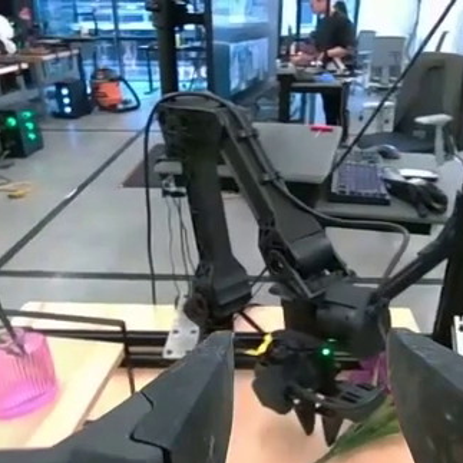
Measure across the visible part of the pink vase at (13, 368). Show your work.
Physical span ≈ 8.8 cm
Opposite edges: (0, 329), (28, 413)
Apparent span = √((28 − 0)² + (413 − 329)²) = 89 px
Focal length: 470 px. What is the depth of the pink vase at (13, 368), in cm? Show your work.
Depth = focal length × physical span / apparent span = 470 × 8.8 / 89 = 46.5 cm
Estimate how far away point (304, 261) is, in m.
0.514
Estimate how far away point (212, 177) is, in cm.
62.1
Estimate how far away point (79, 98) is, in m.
5.499
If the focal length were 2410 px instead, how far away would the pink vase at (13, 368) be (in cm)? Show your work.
Depth = focal length × physical span / apparent span = 2410 × 8.8 / 89 = 238.3 cm
